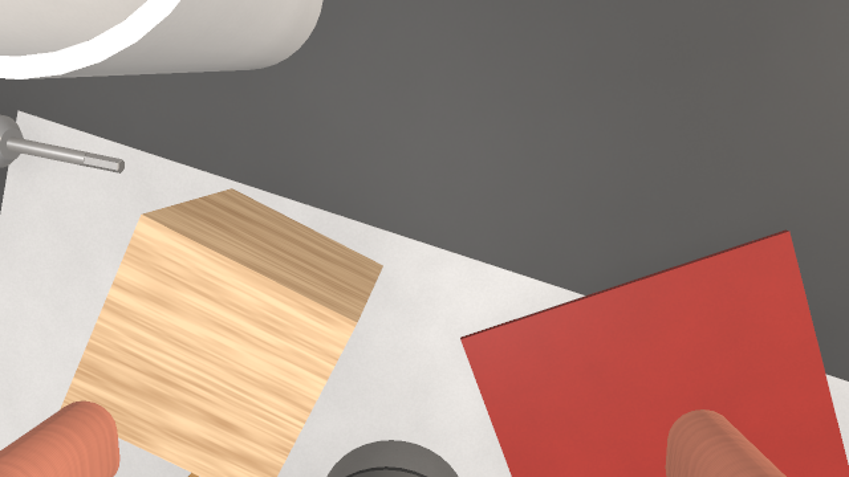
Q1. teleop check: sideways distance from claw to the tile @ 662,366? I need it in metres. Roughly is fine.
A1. right: 0.08 m

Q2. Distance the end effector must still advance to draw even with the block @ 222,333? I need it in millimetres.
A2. 18 mm

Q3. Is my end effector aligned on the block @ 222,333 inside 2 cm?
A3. no

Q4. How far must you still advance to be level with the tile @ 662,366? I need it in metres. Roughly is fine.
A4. 0.07 m

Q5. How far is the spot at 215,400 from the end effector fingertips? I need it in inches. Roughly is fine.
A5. 2 in

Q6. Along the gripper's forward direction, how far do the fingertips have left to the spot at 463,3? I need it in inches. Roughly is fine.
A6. 3 in

